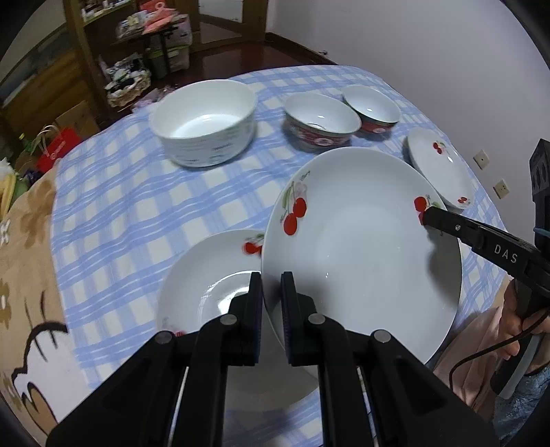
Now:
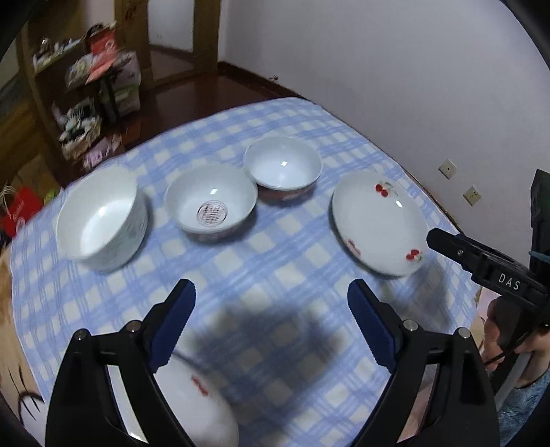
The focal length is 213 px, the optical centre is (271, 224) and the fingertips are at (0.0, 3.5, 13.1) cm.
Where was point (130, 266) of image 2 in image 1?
[234, 163]
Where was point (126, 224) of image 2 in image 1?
[247, 118]
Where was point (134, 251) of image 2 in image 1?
[238, 152]
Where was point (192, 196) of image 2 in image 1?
[303, 114]
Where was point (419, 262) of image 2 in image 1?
[468, 205]
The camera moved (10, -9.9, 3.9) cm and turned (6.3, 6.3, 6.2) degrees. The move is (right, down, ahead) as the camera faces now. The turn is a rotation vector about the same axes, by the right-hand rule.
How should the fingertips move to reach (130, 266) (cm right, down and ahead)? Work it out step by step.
Same point in image 1: (234, 163)
Lens distortion: too large to triangulate
Depth by eye ≈ 23.3 cm
Right of the camera ≈ -18.8 cm
Down from the camera ≈ 5.6 cm
From the fingertips = (right, down, depth) - fingertips = (-18.8, 5.6, 23.3) - (0.0, 3.5, 13.1) = (-18.8, 2.1, 10.2) cm
Between the fingers? no
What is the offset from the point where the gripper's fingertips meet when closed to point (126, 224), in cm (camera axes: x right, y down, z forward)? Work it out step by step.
Same point in image 1: (247, 118)
Lens distortion: too large to triangulate
Depth by eye ≈ 20.2 cm
Right of the camera ≈ -16.6 cm
Down from the camera ≈ 0.0 cm
From the fingertips = (right, down, depth) - fingertips = (-16.6, 0.0, 20.2) - (0.0, 3.5, 13.1) = (-16.6, -3.5, 7.1) cm
Between the fingers? no
